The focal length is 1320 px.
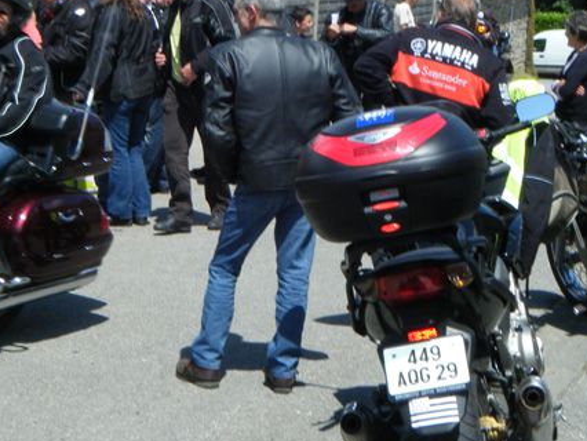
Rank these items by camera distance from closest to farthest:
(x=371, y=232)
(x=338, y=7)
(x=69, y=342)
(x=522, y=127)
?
(x=371, y=232)
(x=522, y=127)
(x=69, y=342)
(x=338, y=7)

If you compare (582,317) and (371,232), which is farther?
(582,317)

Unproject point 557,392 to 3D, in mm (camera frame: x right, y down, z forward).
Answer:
(1198, 778, 6086)

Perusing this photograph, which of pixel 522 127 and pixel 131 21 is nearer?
pixel 522 127

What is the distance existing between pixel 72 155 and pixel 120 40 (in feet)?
9.65

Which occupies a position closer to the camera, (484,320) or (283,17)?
(484,320)

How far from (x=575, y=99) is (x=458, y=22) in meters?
2.54

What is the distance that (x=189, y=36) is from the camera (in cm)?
944

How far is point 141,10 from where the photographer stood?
9620 mm

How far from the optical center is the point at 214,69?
5.67m

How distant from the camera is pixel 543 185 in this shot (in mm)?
6067

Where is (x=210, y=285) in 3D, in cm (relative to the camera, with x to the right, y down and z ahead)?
(-37, 29, 593)

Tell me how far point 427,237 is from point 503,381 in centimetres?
63

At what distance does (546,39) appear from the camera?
32270 millimetres

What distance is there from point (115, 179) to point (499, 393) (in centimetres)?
562

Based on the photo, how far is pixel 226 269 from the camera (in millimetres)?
5874

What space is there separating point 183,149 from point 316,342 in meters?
3.27

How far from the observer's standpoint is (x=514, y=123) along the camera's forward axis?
18.2ft

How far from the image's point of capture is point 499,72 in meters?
6.09

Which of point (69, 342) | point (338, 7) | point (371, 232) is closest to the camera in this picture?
point (371, 232)

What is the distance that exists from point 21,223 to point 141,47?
349 cm

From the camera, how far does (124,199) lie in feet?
31.6

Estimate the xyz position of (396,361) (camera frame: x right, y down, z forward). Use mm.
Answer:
(293, 403, 3815)
